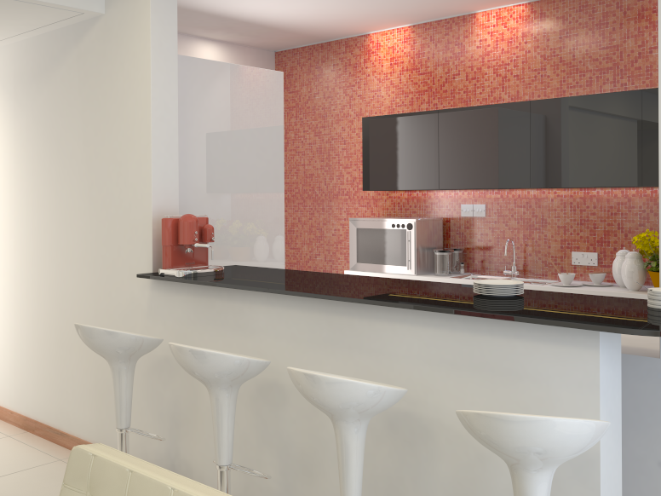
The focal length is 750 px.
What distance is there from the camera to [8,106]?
17.6ft

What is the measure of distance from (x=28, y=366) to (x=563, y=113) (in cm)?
423

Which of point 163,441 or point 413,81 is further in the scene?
point 413,81

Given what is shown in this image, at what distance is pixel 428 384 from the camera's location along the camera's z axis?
10.1ft

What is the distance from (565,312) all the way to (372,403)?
30.2 inches

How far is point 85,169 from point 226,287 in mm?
1601

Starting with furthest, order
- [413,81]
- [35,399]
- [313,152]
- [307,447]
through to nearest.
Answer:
[313,152], [413,81], [35,399], [307,447]

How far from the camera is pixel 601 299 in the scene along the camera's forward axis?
10.2 ft

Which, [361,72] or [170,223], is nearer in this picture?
[170,223]

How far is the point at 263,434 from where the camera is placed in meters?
3.72

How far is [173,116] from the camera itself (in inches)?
170

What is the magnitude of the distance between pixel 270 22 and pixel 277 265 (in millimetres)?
2512

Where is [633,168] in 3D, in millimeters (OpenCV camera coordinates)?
(2066, -546, 5199)

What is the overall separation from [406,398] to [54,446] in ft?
9.61

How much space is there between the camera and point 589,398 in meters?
2.63

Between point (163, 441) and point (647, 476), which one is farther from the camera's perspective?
point (163, 441)

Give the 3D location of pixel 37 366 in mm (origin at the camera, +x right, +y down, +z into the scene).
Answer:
(-2034, 823, 5222)

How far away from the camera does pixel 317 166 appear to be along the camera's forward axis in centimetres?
758

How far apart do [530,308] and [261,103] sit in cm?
280

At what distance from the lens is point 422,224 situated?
6.35 m

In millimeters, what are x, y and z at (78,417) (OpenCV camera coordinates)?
(-1621, 1086, 4878)

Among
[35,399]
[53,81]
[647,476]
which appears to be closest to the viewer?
[647,476]

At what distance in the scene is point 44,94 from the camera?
501 cm
